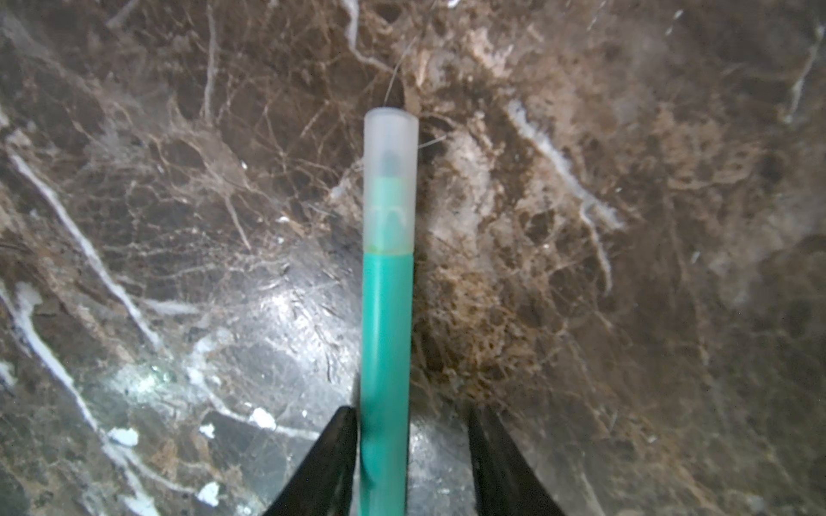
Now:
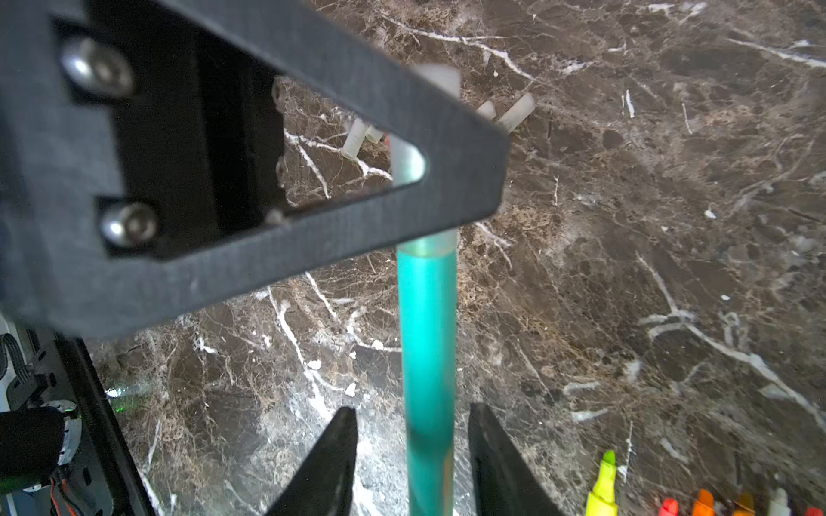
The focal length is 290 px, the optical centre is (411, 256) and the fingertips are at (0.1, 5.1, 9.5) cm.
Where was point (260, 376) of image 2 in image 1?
[7, 440]
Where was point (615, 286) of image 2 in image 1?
out of view
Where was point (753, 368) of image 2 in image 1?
out of view
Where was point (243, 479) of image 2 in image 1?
out of view
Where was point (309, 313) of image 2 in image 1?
[93, 325]
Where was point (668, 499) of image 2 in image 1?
out of view
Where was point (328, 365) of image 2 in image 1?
[156, 443]
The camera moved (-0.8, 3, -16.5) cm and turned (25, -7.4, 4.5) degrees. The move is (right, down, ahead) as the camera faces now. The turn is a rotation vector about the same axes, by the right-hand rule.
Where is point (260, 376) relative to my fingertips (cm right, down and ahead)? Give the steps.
Same point in image 1: (7, 440)
Lens distortion: small
With the camera's turn undone = (7, 440) rotated by (-25, 7.4, -4.5) degrees = (-38, 678)
Disparity in y = 678 - 376 = 302 px
Pixels from centre = 678 - 256 = 422 px
Depth = (focal length × move down - pixels from centre × move ahead) / disparity = (290 × 3 - 422 × (-16.5)) / 302 = (870 - (-6963)) / 302 = 7833 / 302 = 25.9 cm
Right of the camera ≈ -13.5 cm
Down from the camera ≈ 10.0 cm
From the fingertips = (right, down, depth) - fingertips = (-13.5, 10.0, 25.9) - (0.1, 5.1, 9.5) = (-13.6, 4.9, 16.4) cm
Between the fingers? no
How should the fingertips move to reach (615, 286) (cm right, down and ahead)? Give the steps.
Same point in image 1: out of view, so can't triangulate
Estimated depth ≈ 21.2 cm
Right of the camera = (x - centre x) × depth / focal length = (615 - 411) × 21.2 / 290 = 14.9 cm
Down from the camera = (y - centre y) × depth / focal length = (286 - 256) × 21.2 / 290 = 2.2 cm
From the fingertips = (right, down, depth) - fingertips = (14.9, 2.2, 21.2) - (0.1, 5.1, 9.5) = (14.8, -2.9, 11.7) cm
Between the fingers? no
